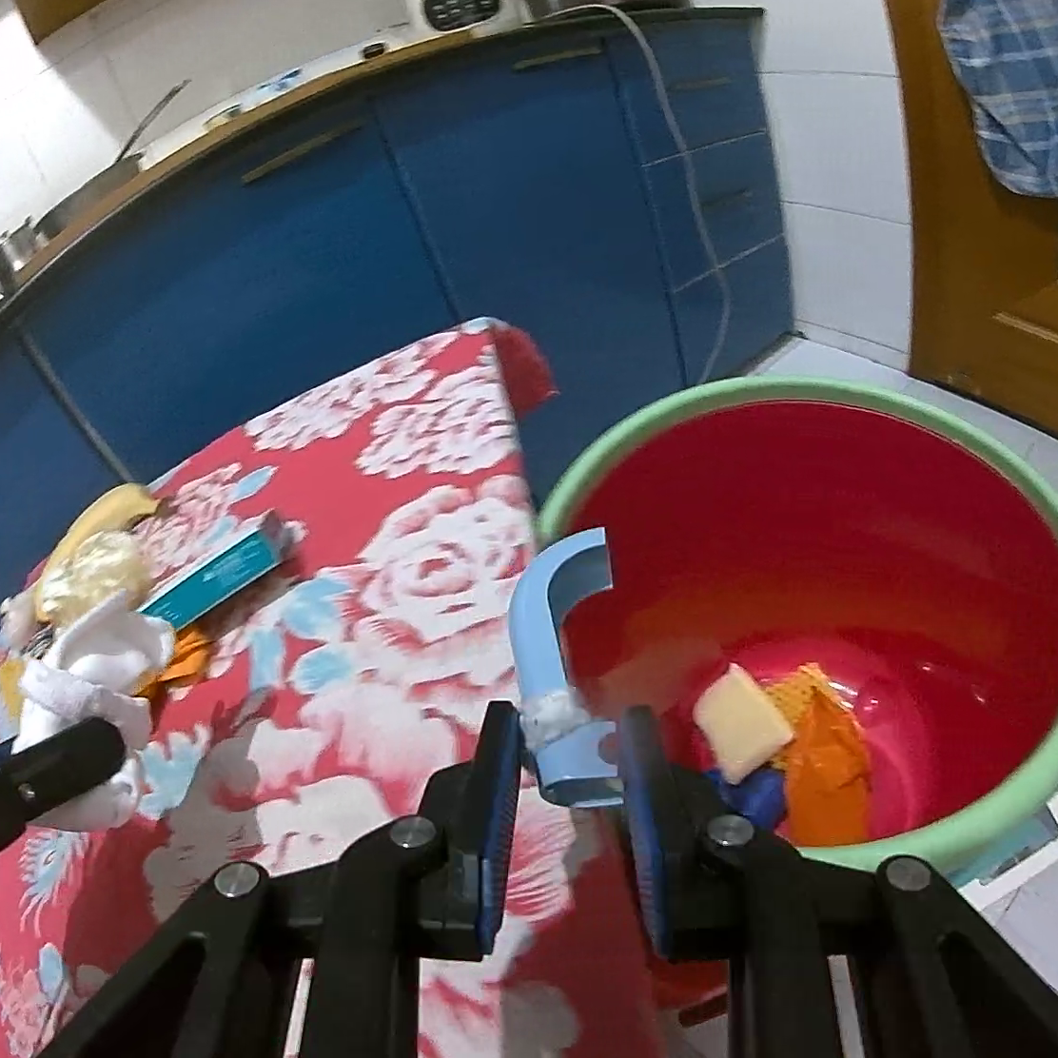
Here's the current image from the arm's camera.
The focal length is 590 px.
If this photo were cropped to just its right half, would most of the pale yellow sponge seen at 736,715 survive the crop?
Yes.
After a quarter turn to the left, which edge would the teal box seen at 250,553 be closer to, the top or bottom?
Bottom.
